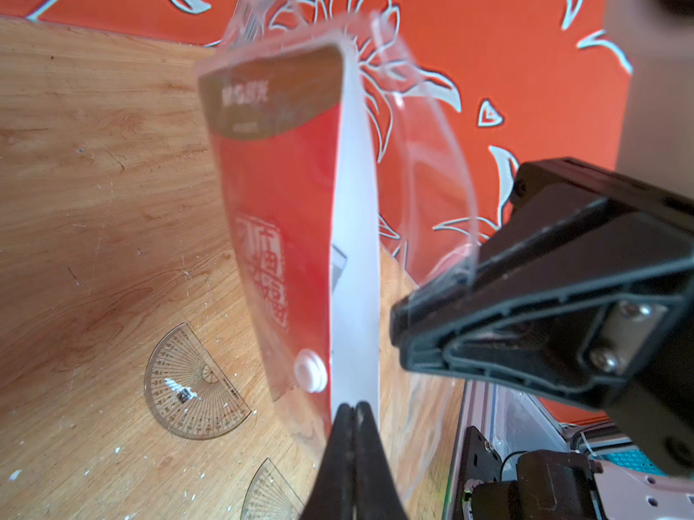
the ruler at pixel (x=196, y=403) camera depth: 244 mm.
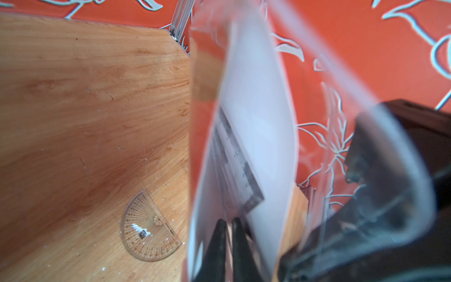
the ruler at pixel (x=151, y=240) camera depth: 226 mm.
